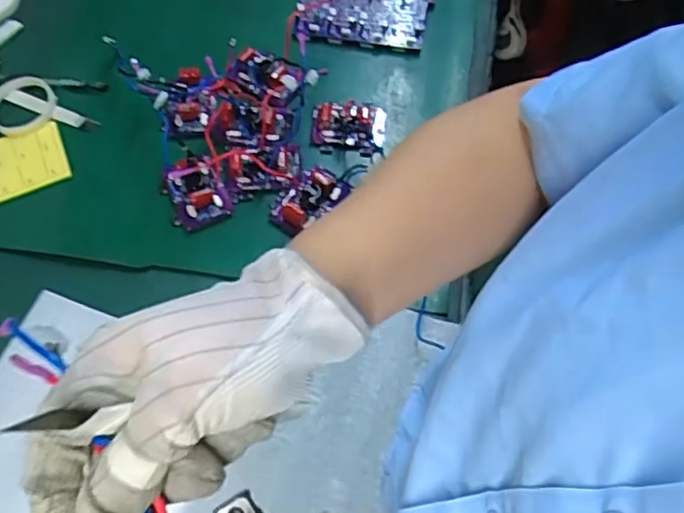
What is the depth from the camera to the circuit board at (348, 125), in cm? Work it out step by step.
Opposite edges: (311, 128), (386, 128)
True size across the line of sight ≈ 9.9 cm
Size in pixels = 386 − 311 = 75 px
Focal length ≈ 640 px
Distance = focal length × true size ÷ size in pixels = 640 × 9.9 ÷ 75 = 84.5 cm
